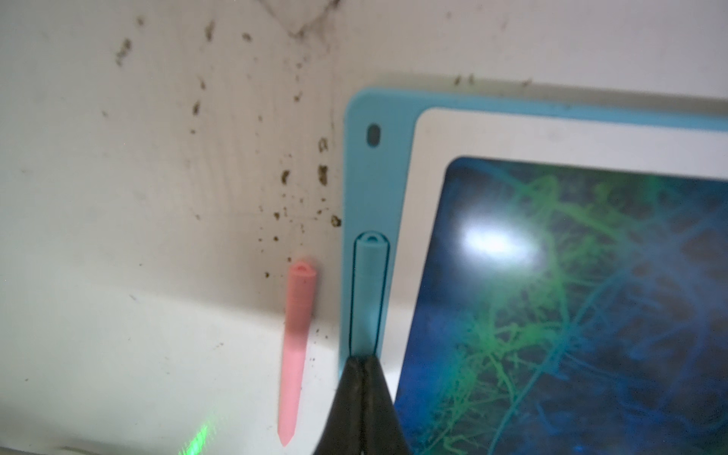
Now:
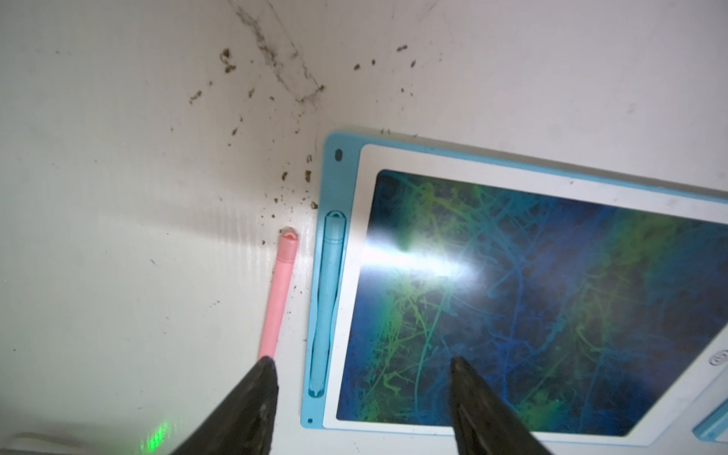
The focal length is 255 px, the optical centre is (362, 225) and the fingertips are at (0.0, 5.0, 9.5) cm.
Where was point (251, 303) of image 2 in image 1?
[262, 348]
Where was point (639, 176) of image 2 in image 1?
out of view
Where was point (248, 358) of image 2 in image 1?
[267, 404]
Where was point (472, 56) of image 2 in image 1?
out of view
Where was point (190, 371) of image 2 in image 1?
[204, 410]
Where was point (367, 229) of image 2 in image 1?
[426, 259]
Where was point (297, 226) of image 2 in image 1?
[313, 253]
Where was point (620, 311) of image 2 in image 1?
out of view
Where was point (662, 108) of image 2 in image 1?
out of view
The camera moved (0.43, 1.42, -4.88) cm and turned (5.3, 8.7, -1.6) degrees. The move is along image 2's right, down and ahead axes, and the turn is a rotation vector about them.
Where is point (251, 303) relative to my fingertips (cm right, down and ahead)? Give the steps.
Same point in image 1: (262, 348)
Lens distortion: small
Without the rotation = (262, 348) rotated by (-5.3, -8.7, 1.6) degrees = (203, 386)
Shift in y = 386 - 303 = 83 px
Pixels from centre = 386 - 225 = 161 px
Depth = (focal length * move down - pixels from centre * move ahead) / shift = (255 * 1.42 - 161 * (-4.88)) / 83 = (362.1 - (-785.68)) / 83 = 1147.78 / 83 = 13.8 cm
Right of the camera: about -6.1 cm
Down from the camera: about 4.0 cm
From the fingertips = (right, down, depth) - fingertips = (-6.1, 4.0, 13.8) - (0.0, 5.0, 9.5) = (-6.1, -1.0, 4.3) cm
Between the fingers? no
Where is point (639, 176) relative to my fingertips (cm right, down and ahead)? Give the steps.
Same point in image 1: out of view, so can't triangulate
Depth: about 12.2 cm
Right of the camera = (x - centre x) * depth / focal length = (639 - 362) * 12.2 / 255 = 13.3 cm
Down from the camera = (y - centre y) * depth / focal length = (176 - 225) * 12.2 / 255 = -2.3 cm
From the fingertips = (right, down, depth) - fingertips = (13.3, -2.3, 12.2) - (0.0, 5.0, 9.5) = (13.3, -7.3, 2.7) cm
Between the fingers? no
